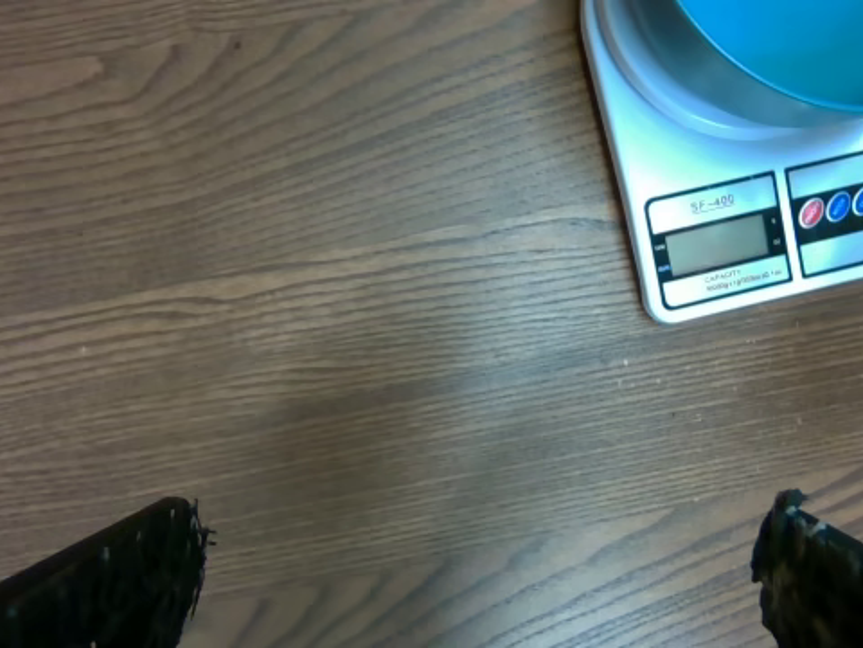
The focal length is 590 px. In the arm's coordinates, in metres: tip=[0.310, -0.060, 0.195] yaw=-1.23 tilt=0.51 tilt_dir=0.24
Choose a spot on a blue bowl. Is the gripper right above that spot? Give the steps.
Blue bowl: at (854, 54)
Spot straight below the gripper: (462, 410)
Offset right in the picture ≈ 0.181 m
Offset up in the picture ≈ 0.170 m
Picture right, in the arm's axes = (cos(yaw), sin(yaw)) = (cos(-1.23), sin(-1.23)) = (0.334, -0.942)
Picture up, in the arm's axes = (-sin(yaw), cos(yaw)) = (0.942, 0.334)
Move = offset right × picture right + offset up × picture up = 0.181 × (0.334, -0.942) + 0.170 × (0.942, 0.334) = (0.221, -0.114) m
Goal = tip + move = (0.310, -0.060) + (0.221, -0.114) = (0.531, -0.174) m
Distance to move = √(0.221² + (-0.114)²) = 0.249 m
Lined up (within 0.02 m)? 0.249 ≥ 0.02, so no
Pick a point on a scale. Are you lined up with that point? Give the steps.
Scale: at (779, 213)
Spot straight below the gripper: (462, 410)
Offset right in the picture ≈ 0.156 m
Offset up in the picture ≈ 0.100 m
Picture right, in the arm's axes = (cos(yaw), sin(yaw)) = (cos(-1.23), sin(-1.23)) = (0.334, -0.942)
Picture up, in the arm's axes = (-sin(yaw), cos(yaw)) = (0.942, 0.334)
Move = offset right × picture right + offset up × picture up = 0.156 × (0.334, -0.942) + 0.100 × (0.942, 0.334) = (0.146, -0.114) m
Goal = tip + move = (0.310, -0.060) + (0.146, -0.114) = (0.456, -0.174) m
Distance to move = √(0.146² + (-0.114)²) = 0.185 m
Lined up (within 0.02 m)? 0.185 ≥ 0.02, so no
